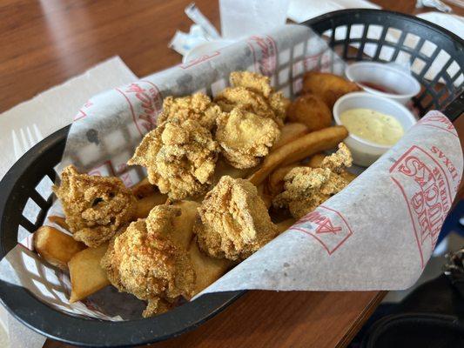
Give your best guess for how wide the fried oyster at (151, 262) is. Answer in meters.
Approximately 0.051 meters.
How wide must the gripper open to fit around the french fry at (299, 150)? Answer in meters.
Approximately 0.013 meters.
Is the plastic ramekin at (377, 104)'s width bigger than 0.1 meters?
Nope.
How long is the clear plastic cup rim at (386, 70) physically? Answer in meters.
Approximately 0.062 meters.
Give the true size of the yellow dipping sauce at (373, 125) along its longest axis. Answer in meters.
Approximately 0.049 meters.
